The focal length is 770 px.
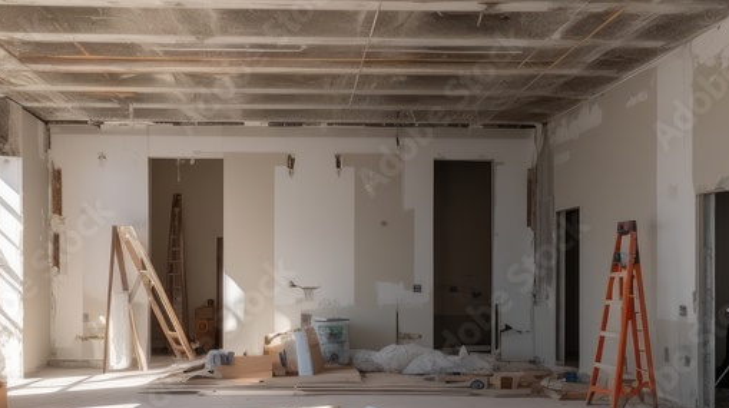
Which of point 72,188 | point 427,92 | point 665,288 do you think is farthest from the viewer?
point 72,188

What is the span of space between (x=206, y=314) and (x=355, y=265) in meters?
2.75

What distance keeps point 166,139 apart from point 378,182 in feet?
9.83

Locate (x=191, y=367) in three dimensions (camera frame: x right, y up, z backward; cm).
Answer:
(-224, -211, -974)

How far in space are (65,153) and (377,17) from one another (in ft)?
19.7

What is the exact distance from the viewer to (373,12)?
6.23 meters

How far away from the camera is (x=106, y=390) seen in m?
8.12

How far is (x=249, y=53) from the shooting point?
288 inches

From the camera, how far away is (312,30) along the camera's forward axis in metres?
6.61

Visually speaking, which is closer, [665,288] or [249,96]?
[665,288]

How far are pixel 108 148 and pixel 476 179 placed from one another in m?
5.77

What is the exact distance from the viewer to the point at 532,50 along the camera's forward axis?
23.9 feet

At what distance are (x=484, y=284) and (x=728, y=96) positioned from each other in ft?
21.4

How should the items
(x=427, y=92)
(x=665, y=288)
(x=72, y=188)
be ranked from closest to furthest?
(x=665, y=288) < (x=427, y=92) < (x=72, y=188)

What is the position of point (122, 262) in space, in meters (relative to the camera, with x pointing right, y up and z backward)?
(-3.19, -0.78, -10.01)

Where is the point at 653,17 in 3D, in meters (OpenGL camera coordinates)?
(2.34, 1.50, -6.45)

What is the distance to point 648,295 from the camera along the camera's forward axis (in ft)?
25.2

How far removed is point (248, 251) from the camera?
10.6 metres

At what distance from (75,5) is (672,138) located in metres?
5.32

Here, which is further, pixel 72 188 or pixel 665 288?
pixel 72 188

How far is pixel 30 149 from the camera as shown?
9.73 metres

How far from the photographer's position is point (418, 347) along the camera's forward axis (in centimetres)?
985

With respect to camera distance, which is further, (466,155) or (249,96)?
(466,155)
